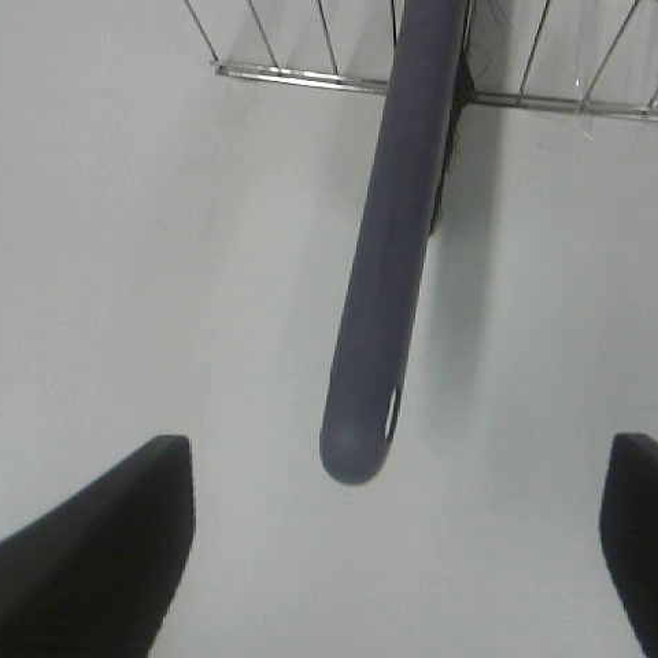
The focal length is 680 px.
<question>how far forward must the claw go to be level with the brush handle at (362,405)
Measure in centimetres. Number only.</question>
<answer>12.1</answer>
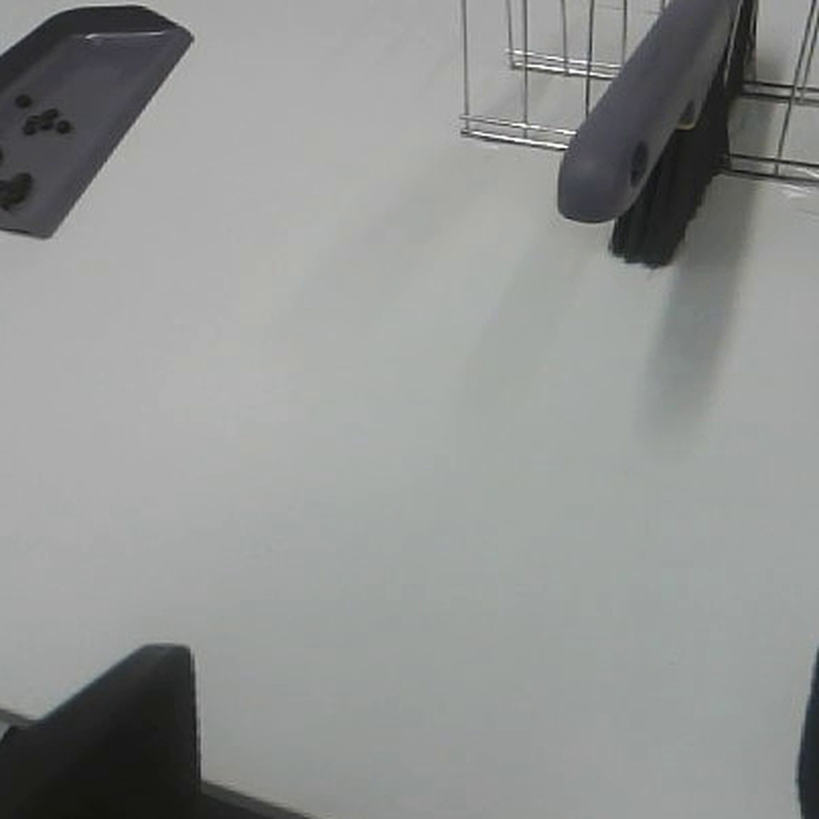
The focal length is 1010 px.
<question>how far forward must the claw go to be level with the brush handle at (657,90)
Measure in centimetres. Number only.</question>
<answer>29.6</answer>
